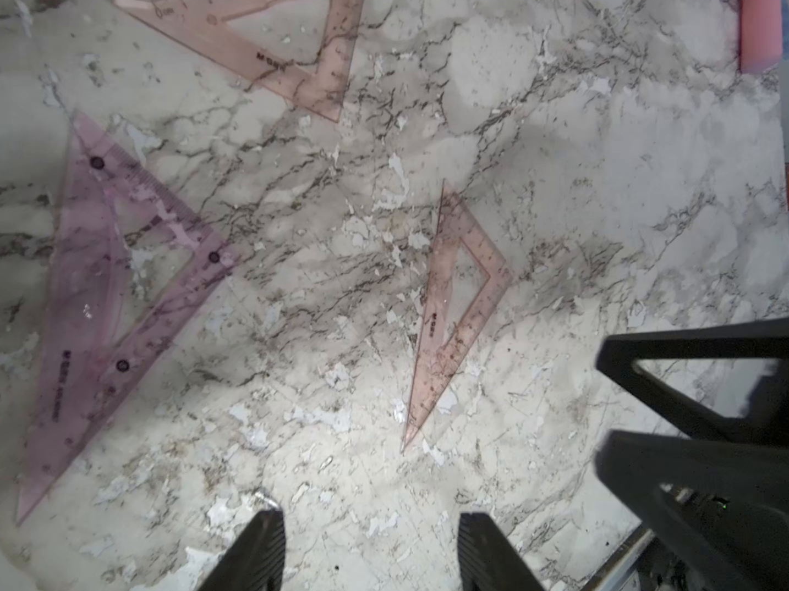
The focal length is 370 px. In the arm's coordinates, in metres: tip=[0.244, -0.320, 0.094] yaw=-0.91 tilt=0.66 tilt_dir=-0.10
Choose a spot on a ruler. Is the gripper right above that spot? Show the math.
Ruler: at (187, 11)
Spot straight below the gripper: (285, 436)
Offset right in the picture ~ -0.039 m
Offset up in the picture ~ 0.160 m
Picture right, in the arm's axes = (cos(yaw), sin(yaw)) = (cos(-0.91), sin(-0.91)) = (0.614, -0.790)
Picture up, in the arm's axes = (-sin(yaw), cos(yaw)) = (0.790, 0.614)
Move = offset right * picture right + offset up * picture up = -0.039 * (0.614, -0.790) + 0.160 * (0.790, 0.614) = (0.102, 0.129) m
New position = tip + move = (0.244, -0.320) + (0.102, 0.129) = (0.346, -0.191) m
Distance to move = sqrt(0.102**2 + 0.129**2) = 0.164 m
Lined up (within 0.02 m)? 0.164 >= 0.02, so no
